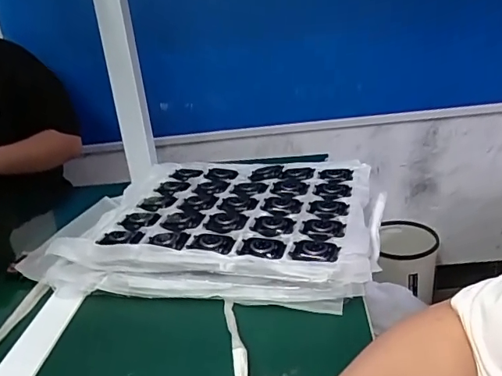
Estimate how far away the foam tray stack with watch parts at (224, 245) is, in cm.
58.4
